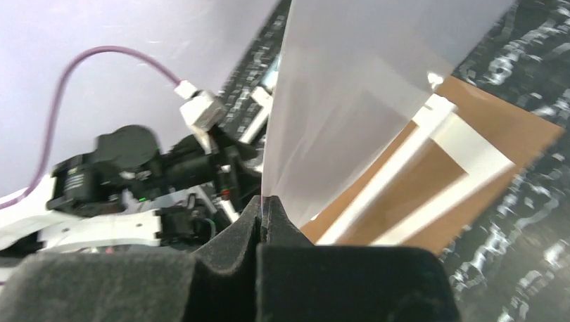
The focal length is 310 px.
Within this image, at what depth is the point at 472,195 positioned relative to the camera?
435 millimetres

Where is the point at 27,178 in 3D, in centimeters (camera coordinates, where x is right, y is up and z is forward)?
(-61.0, -4.2, 70.4)

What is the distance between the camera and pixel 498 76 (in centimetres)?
45.8

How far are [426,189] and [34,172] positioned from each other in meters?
0.847

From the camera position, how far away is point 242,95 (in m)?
0.794

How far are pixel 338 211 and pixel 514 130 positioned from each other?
28.8 centimetres

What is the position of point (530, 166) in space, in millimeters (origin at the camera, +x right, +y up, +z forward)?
(326, -8, 405)

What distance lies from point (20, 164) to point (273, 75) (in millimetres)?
612

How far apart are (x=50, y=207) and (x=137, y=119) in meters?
0.435

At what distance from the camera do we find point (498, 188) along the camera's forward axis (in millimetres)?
419

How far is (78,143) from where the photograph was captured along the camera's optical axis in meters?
0.729

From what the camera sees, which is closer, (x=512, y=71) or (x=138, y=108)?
(x=512, y=71)

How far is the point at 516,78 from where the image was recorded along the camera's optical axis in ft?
1.455

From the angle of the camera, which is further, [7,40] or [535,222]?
[7,40]

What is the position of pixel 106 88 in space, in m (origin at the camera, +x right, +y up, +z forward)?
(-0.415, 0.168, 0.700)

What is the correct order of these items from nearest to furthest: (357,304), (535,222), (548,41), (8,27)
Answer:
(357,304) → (535,222) → (548,41) → (8,27)

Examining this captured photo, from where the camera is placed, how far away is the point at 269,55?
774mm

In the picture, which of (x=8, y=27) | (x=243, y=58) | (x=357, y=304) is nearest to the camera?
(x=357, y=304)

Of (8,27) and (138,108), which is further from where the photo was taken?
(138,108)

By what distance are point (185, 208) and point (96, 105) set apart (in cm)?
33.3

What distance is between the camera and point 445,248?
0.437m

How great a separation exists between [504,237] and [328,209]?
10.38 inches

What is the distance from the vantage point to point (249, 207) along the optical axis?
0.121 m
